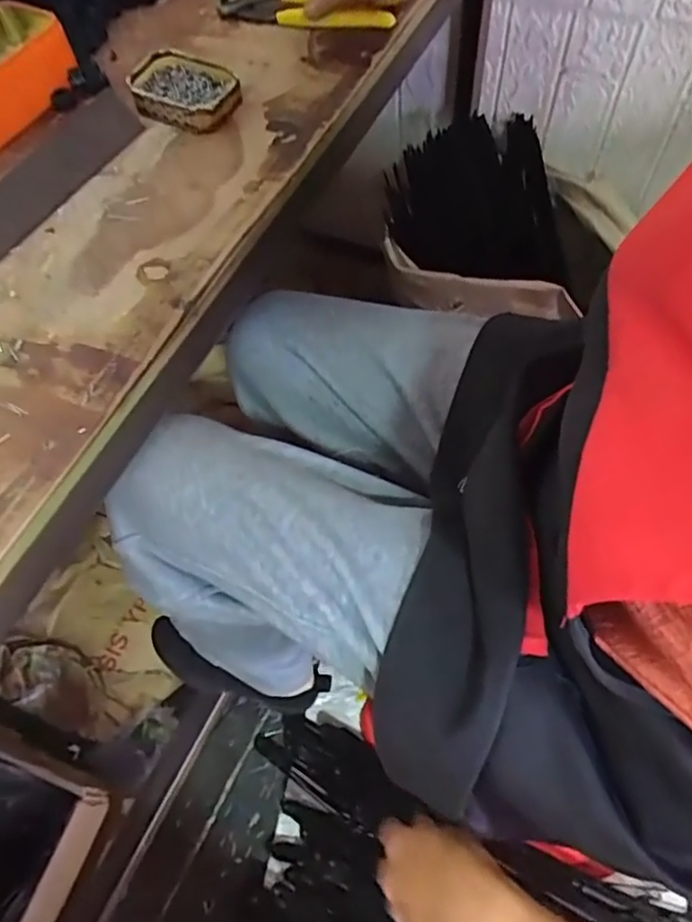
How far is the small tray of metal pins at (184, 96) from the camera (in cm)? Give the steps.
Endpoints: (130, 73), (234, 110)
Actual size ≈ 9.0 cm
Size in pixels = √((234 − 130)² + (110 − 73)²) = 110 px
Focal length ≈ 640 px
Distance = focal length × actual size / size in pixels = 640 × 9.0 / 110 = 52.4 cm
